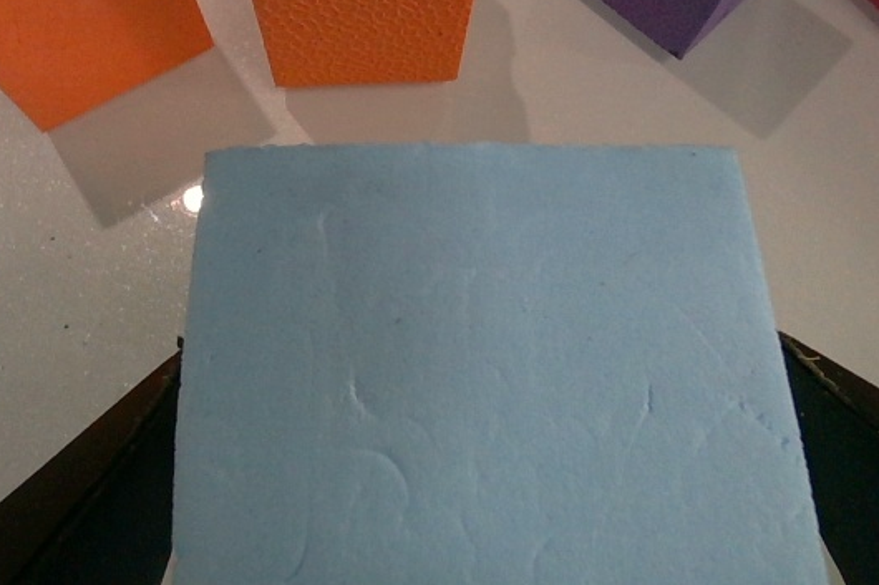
From the tips of the fingers, how far is it to the pale blue block seen at [486, 373]? Use inches.
Answer:
1.4 inches
